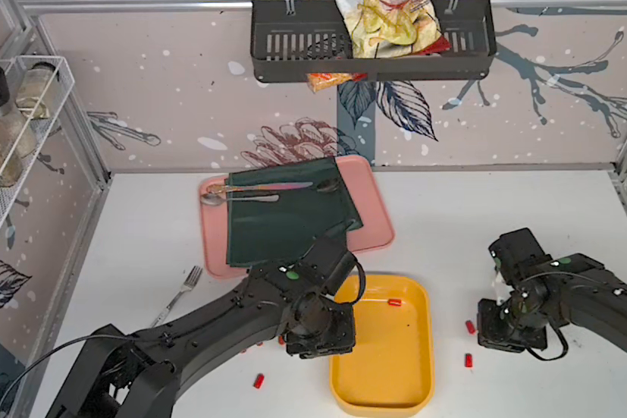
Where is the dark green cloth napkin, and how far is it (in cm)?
(255, 229), 112.2 cm
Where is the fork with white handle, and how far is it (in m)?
(191, 281), 1.052 m
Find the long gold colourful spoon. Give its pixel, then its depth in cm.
(215, 186), 120.4 cm
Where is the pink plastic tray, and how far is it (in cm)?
(375, 231), 111.1 cm
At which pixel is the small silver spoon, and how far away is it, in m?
(210, 198), 1.163 m
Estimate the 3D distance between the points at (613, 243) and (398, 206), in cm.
43.6
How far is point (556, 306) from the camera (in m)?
0.656
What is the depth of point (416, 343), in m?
0.958
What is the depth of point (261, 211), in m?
1.160
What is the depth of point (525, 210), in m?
1.159
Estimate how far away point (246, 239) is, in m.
1.108
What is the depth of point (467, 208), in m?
1.164
